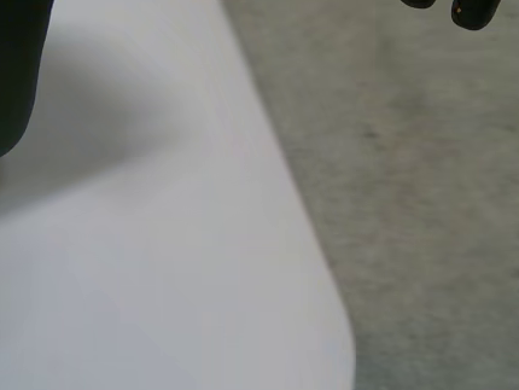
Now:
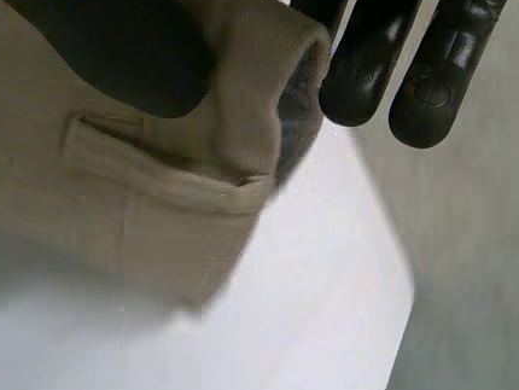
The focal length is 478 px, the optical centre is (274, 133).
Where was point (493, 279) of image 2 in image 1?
[422, 375]
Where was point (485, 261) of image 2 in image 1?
[416, 355]
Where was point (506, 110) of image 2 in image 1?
[448, 196]
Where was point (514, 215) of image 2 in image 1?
[449, 307]
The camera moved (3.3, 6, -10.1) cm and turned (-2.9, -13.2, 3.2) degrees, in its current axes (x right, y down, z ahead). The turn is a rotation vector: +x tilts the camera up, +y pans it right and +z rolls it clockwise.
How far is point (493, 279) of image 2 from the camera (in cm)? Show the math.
Match in image 1: (422, 375)
Lens distortion: small
With the camera's turn undone = (422, 375) rotated by (2.9, 13.2, -3.2) degrees = (563, 357)
Parallax in y = 357 - 279 = 78 px
Pixels from centre = 357 - 133 = 224 px
Depth = (focal length * move down - pixels from centre * move ahead) / parallax = (478 * 6 - 224 * (-10.1)) / 78 = (2868 - (-2262.4)) / 78 = 5130.4 / 78 = 65.8 cm
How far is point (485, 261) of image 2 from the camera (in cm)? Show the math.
Match in image 1: (416, 355)
Lens distortion: small
With the camera's turn undone = (416, 355) rotated by (2.9, 13.2, -3.2) degrees = (555, 336)
Parallax in y = 336 - 261 = 75 px
Pixels from centre = 336 - 133 = 203 px
Depth = (focal length * move down - pixels from centre * move ahead) / parallax = (478 * 6 - 203 * (-10.1)) / 75 = (2868 - (-2050.3)) / 75 = 4918.3 / 75 = 65.6 cm
